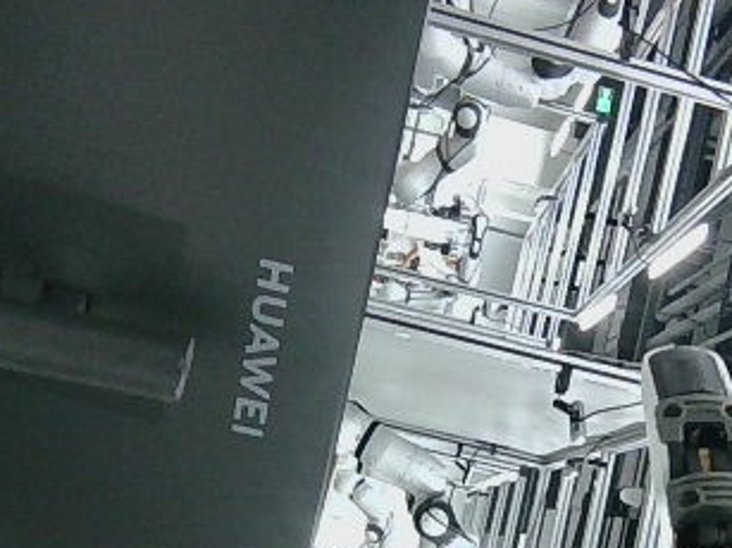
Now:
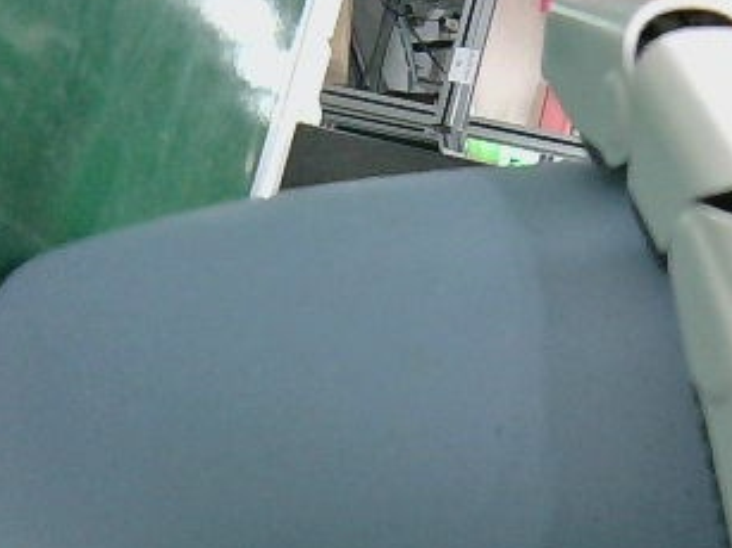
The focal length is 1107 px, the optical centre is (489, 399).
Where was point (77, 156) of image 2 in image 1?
out of view
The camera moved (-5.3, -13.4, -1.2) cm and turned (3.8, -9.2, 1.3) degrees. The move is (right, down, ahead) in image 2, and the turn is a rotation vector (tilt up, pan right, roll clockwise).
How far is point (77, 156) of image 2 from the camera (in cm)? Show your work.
In image 1: out of view, so can't triangulate
Estimated depth ~ 17.1 cm
